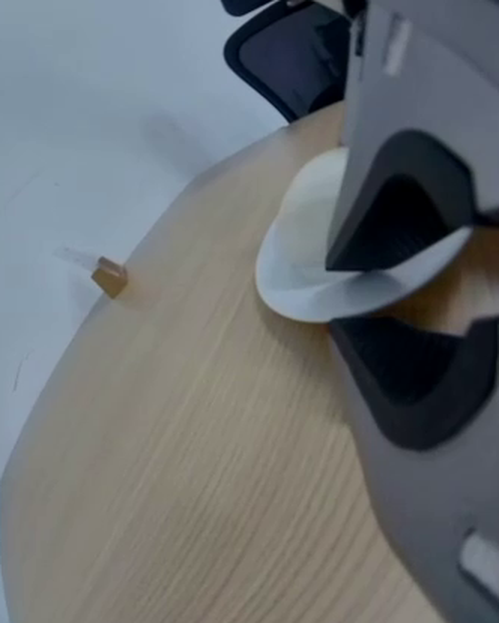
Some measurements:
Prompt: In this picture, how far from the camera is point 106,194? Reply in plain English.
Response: Close to 0.44 meters.

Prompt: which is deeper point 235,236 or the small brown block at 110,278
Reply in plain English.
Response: The small brown block at 110,278.

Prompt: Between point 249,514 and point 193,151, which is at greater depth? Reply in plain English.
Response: Point 193,151 is further away.

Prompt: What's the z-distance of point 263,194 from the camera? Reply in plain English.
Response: Point 263,194 sits about 0.27 meters away.

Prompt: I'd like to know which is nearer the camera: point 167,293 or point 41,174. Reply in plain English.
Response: Point 167,293 is the nearer one.

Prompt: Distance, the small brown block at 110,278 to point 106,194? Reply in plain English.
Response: Somewhere around 0.25 meters.

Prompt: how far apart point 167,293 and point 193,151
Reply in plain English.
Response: It comes to 0.59 meters.

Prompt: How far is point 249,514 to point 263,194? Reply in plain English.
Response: Roughly 0.31 meters in a straight line.

